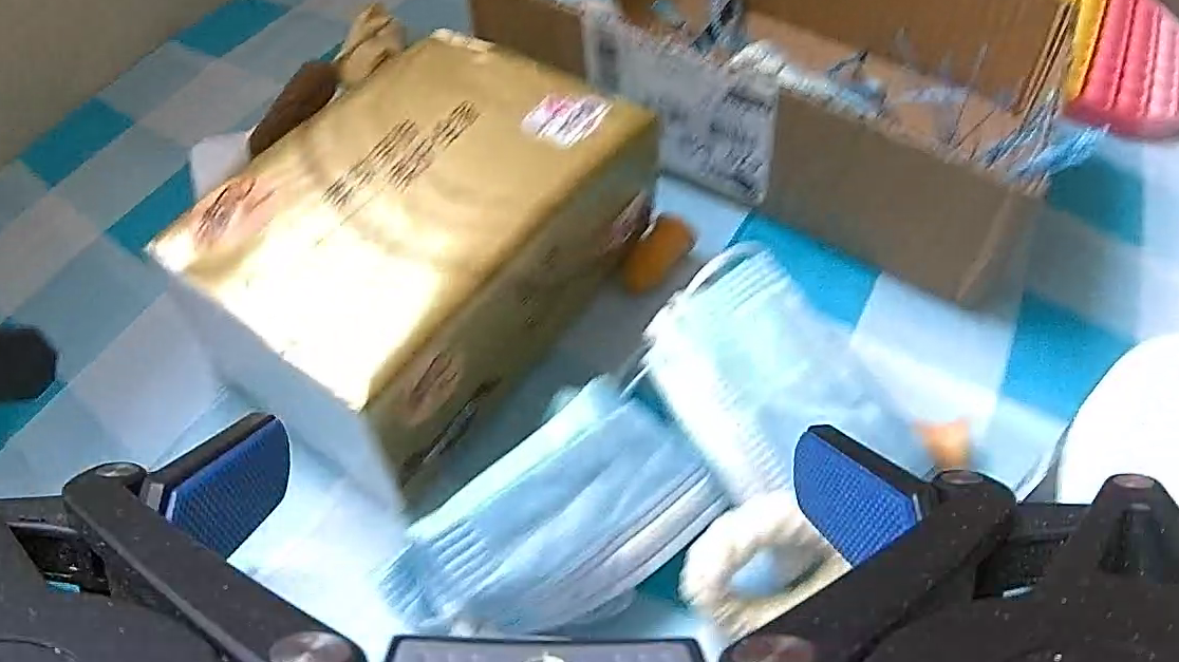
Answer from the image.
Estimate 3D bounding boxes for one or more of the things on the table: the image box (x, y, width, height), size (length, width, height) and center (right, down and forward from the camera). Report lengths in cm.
cardboard box: [150, 32, 508, 477]; [13.1, 9.2, 6.3]; [-5.2, -2.1, 24.0] cm

